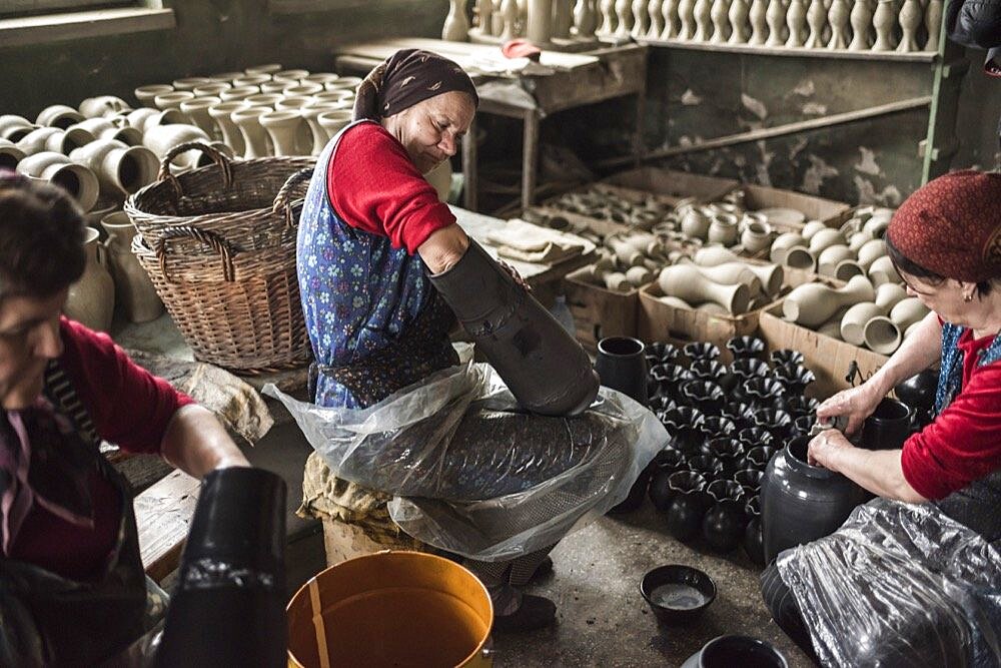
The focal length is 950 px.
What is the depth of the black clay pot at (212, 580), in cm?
122.9
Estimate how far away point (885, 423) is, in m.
2.576
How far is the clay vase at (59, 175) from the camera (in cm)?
319.7
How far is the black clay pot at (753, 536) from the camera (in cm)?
275.6
